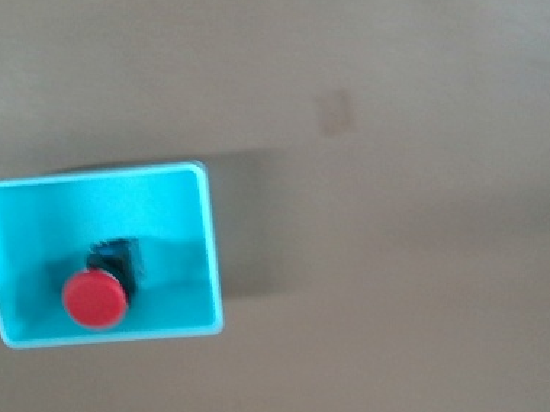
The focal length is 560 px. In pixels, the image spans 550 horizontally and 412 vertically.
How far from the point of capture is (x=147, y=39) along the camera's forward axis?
379mm

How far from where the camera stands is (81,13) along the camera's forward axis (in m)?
0.374

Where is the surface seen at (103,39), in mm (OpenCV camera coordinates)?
(-115, -111, 378)

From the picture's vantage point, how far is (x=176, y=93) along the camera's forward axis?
0.388m

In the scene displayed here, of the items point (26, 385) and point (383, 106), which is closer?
point (383, 106)

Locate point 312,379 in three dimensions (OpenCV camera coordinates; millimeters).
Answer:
(30, 137, 439)

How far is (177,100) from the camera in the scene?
389mm

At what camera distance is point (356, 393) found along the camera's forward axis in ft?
1.452

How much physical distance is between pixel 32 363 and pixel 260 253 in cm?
20.3

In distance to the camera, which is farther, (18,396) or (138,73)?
(18,396)

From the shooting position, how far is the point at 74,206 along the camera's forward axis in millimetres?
402

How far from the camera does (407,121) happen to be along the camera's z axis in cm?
39.6

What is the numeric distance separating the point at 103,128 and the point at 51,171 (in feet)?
0.165

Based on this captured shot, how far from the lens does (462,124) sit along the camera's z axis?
39.7 cm

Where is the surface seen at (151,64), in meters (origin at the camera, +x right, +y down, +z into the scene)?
(-0.084, -0.095, 0.383)

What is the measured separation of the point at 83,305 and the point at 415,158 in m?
0.244

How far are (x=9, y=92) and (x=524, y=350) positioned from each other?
0.426 meters

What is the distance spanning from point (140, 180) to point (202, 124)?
6.0cm

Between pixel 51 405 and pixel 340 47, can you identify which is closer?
pixel 340 47

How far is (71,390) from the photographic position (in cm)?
43.7

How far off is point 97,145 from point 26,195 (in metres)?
0.064
